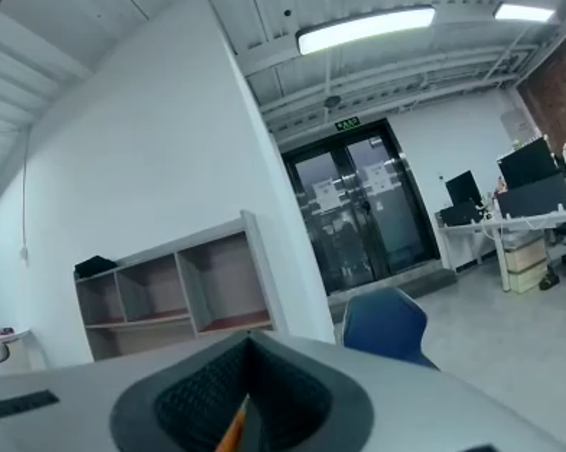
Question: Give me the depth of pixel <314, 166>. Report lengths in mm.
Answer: 3651 mm

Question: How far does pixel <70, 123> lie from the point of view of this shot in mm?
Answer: 1014 mm

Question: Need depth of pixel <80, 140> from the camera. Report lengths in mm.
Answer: 967 mm

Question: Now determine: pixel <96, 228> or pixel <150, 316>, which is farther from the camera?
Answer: Pixel <96, 228>

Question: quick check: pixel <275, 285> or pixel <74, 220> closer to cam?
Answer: Pixel <275, 285>

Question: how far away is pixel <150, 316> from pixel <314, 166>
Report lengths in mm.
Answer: 3399 mm

